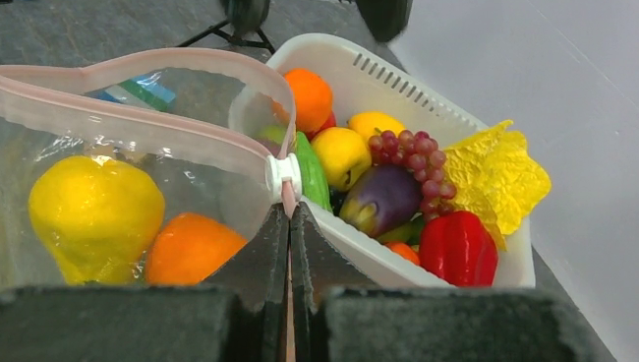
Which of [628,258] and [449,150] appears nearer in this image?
[449,150]

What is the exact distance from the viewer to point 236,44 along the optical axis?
67.5cm

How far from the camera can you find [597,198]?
655 millimetres

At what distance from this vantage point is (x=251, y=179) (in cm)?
14.6

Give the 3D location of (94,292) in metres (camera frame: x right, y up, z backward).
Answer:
(-0.018, -0.009, -0.032)

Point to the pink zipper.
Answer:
(138,115)

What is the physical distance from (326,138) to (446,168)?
142 millimetres

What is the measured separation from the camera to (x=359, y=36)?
87.9cm

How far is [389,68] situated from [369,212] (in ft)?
0.73

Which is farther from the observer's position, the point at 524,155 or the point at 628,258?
the point at 628,258

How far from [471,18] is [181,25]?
516 millimetres

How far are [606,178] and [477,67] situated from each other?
0.28 m

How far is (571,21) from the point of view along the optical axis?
651 millimetres

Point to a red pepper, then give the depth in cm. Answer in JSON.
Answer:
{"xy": [460, 244], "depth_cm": 42.4}

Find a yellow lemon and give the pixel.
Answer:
(96, 214)

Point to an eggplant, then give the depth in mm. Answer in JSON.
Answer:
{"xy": [386, 200], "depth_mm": 441}

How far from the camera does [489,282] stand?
0.43 metres

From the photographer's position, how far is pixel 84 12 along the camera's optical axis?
58.1cm

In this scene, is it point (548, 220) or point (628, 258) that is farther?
point (548, 220)

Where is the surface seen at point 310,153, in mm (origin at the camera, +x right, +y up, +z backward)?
(-11, 30, -467)

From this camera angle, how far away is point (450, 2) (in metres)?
0.81
